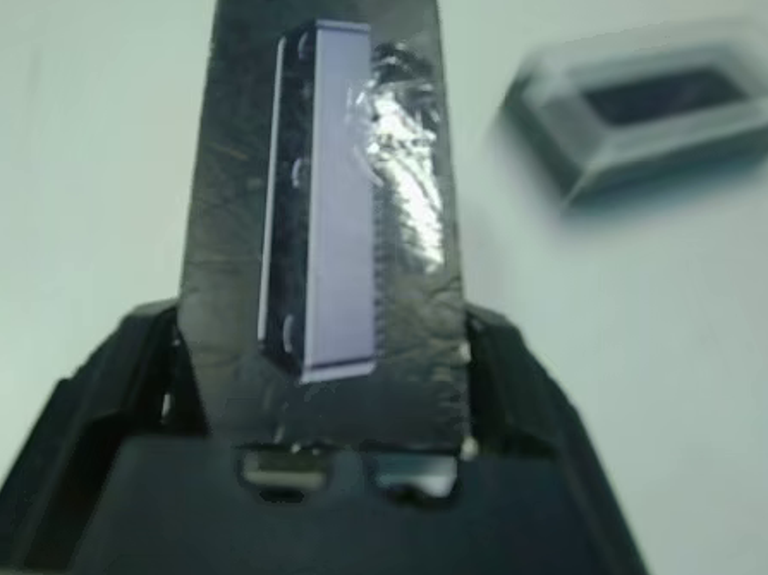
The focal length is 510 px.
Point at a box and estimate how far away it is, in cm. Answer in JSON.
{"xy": [323, 311], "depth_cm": 9.4}
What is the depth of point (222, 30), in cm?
11.2
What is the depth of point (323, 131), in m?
0.10
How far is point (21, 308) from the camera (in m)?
0.14
